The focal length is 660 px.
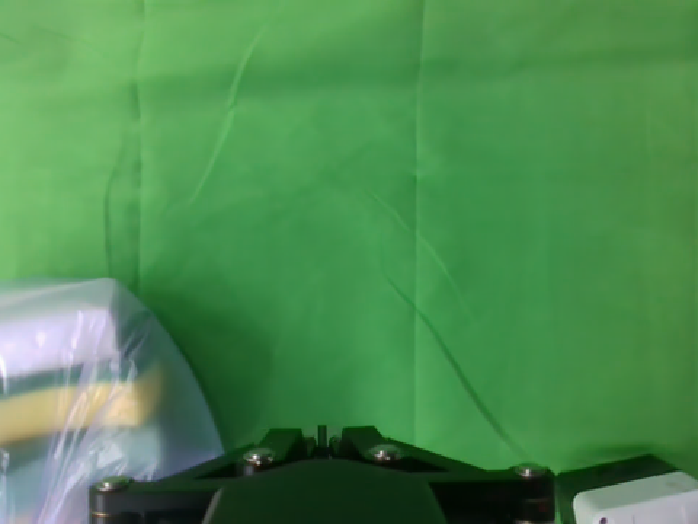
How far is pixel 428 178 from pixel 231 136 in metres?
0.130

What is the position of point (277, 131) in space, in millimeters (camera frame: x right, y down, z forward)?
(-47, -84, 424)

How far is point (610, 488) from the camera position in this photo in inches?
15.35

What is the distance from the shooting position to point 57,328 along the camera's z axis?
0.328 metres

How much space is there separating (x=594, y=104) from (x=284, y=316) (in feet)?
0.797

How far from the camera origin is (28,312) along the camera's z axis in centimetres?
33.2

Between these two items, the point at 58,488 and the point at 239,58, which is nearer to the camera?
the point at 58,488

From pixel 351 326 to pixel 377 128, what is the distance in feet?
0.425

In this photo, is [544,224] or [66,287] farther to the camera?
[544,224]

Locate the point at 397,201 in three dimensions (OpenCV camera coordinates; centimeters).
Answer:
(3.2, -3.9, 42.7)

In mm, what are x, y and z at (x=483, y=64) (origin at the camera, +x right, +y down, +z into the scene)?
(87, -128, 427)

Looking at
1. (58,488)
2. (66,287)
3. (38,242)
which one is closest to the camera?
(58,488)

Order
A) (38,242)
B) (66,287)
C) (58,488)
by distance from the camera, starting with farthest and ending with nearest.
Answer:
(38,242) > (66,287) > (58,488)

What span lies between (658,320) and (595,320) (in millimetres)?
40

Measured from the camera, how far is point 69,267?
42.0cm

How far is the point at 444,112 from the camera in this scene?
42.7 cm

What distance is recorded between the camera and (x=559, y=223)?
0.429 meters

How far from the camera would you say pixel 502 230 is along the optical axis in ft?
1.406

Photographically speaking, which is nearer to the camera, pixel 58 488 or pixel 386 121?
pixel 58 488

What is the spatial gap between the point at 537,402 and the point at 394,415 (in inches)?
3.64

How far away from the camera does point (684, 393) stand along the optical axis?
431 mm

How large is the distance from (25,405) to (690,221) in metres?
0.405

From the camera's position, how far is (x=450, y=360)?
42.8 cm
